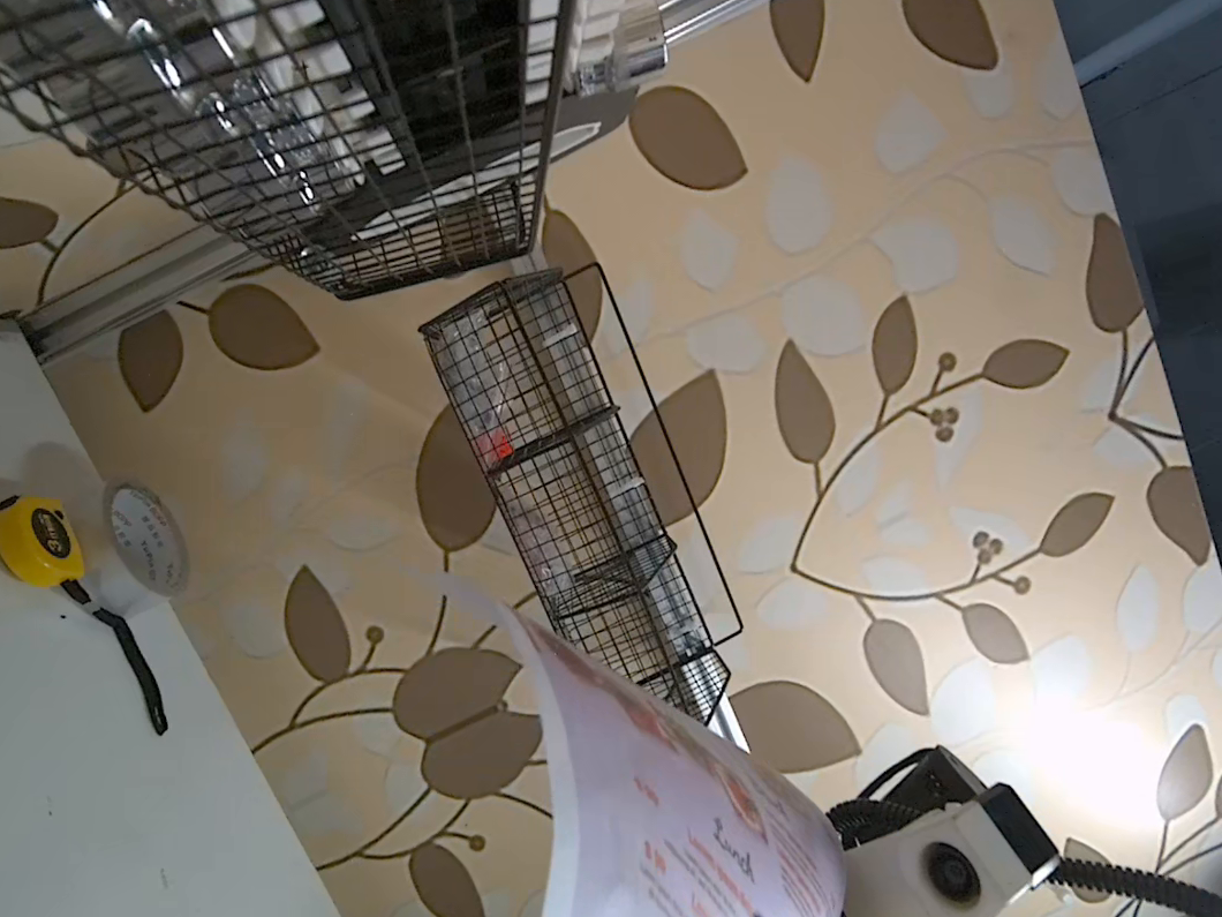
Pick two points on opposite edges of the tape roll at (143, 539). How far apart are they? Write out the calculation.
Real span ≈ 9.6 cm
Edges: (126, 481), (141, 612)
Apparent span = √((141 - 126)² + (612 - 481)²) = 132 px
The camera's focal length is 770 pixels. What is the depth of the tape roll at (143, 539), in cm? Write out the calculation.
Depth = focal length × real span / apparent span = 770 × 9.6 / 132 = 56.0 cm
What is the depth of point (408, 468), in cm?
74.3
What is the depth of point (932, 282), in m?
0.733
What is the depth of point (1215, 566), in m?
0.793
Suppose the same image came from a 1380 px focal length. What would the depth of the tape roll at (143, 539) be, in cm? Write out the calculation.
Depth = focal length × real span / apparent span = 1380 × 9.6 / 132 = 100.4 cm
